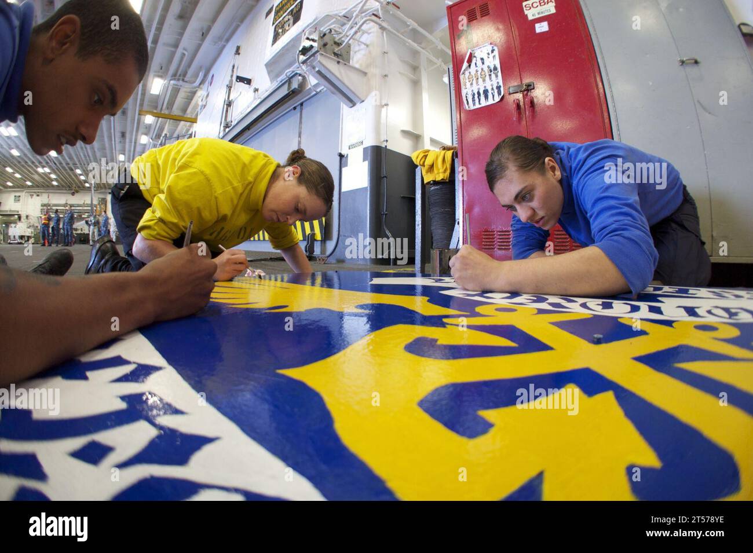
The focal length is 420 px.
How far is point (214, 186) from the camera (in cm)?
138.7
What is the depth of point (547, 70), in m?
2.367
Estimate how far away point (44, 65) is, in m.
0.955
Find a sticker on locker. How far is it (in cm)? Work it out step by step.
Location: (481, 77)
Edge pixels: (477, 108), (486, 44)
Span in pixels = √((486 − 477)² + (108 − 44)²) = 65 px
True span ≈ 40.3 cm
Depth = focal length × true span ÷ span in pixels = 420 × 40.3 ÷ 65 = 260.4 cm
